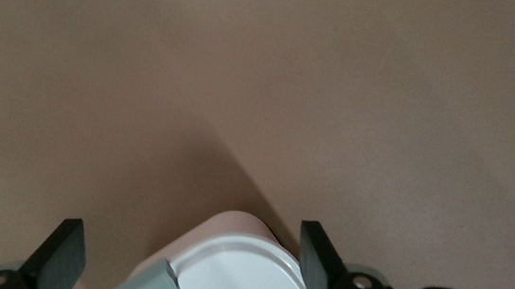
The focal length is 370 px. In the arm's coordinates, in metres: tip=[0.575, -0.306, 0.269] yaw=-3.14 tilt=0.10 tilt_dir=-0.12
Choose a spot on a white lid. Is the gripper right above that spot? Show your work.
White lid: pixel (226, 272)
Going straight down, the gripper lands at: (228, 135)
Gap right in the picture ≈ 0.006 m
Gap up in the picture ≈ -0.083 m
Picture right, in the arm's axes = (cos(yaw), sin(yaw)) = (cos(-3.14), sin(-3.14)) = (-1.000, -0.002)
Picture up, in the arm's axes = (-sin(yaw), cos(yaw)) = (0.002, -1.000)
Move = gap right * picture right + gap up * picture up = 0.006 * (-1.000, -0.002) + (-0.083) * (0.002, -1.000) = (-0.006, 0.083) m
Target = tip + move = (0.575, -0.306) + (-0.006, 0.083) = (0.569, -0.223) m
Distance to move = sqrt((-0.006)^2 + 0.083^2) = 0.083 m
Lined up (within 0.02 m)? 0.083 >= 0.02, so no
